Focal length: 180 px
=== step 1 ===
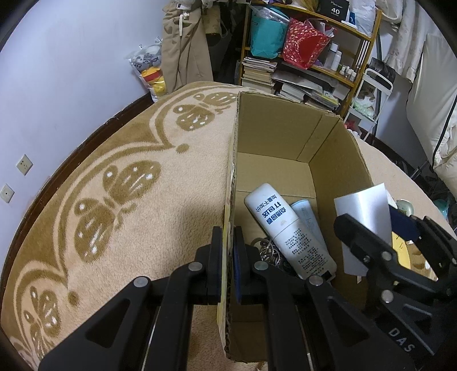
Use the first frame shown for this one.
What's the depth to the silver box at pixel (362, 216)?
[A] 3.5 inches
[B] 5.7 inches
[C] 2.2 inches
A

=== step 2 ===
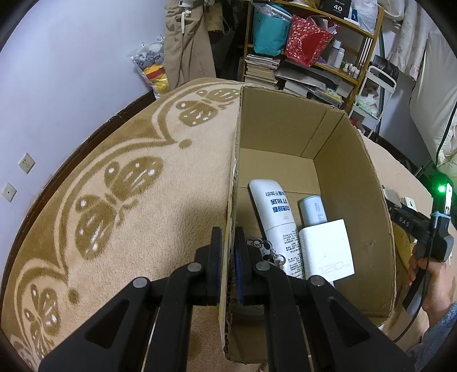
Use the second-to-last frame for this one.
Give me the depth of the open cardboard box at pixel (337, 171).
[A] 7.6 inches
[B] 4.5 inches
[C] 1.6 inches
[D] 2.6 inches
A

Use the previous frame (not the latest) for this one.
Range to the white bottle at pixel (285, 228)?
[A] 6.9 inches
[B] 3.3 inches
A

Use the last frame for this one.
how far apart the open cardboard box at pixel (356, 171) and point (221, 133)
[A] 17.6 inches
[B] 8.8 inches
B

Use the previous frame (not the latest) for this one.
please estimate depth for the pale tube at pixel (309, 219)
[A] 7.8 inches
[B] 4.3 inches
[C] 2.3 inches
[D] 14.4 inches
A

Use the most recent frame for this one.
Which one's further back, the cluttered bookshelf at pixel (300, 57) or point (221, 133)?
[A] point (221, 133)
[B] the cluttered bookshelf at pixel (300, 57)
B

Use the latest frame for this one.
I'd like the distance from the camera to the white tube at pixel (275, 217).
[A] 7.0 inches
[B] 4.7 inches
A

